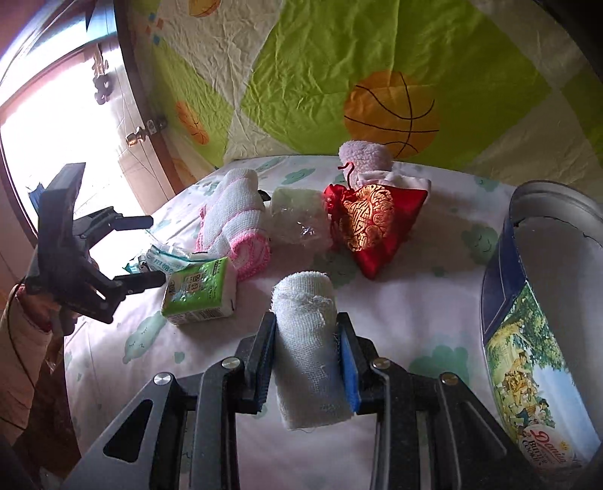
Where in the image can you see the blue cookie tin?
[528, 320]

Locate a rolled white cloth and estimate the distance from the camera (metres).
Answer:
[307,339], 0.099 metres

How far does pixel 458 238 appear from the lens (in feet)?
0.631

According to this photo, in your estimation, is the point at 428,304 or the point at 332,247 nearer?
the point at 428,304

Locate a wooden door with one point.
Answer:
(124,124)

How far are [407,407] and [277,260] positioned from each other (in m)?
0.186

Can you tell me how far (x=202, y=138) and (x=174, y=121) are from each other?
0.173m

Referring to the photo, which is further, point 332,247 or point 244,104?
point 244,104

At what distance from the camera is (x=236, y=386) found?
71mm

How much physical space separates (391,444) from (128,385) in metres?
0.223

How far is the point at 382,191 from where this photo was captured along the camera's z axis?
0.176m

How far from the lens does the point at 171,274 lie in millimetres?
202

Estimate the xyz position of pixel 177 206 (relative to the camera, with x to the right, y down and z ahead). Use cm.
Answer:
(-27.2, -11.3, 43.5)

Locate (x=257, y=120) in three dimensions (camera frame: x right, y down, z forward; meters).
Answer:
(-0.095, -0.286, 0.406)

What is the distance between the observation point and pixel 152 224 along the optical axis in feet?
0.836

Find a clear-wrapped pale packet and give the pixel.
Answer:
[298, 219]

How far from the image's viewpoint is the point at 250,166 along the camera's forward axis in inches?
19.86

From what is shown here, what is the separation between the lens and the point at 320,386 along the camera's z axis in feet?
0.289

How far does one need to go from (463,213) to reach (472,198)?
0.045m

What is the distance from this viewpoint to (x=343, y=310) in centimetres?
16.8

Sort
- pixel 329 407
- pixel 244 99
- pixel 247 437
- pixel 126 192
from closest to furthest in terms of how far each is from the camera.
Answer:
1. pixel 329 407
2. pixel 247 437
3. pixel 244 99
4. pixel 126 192
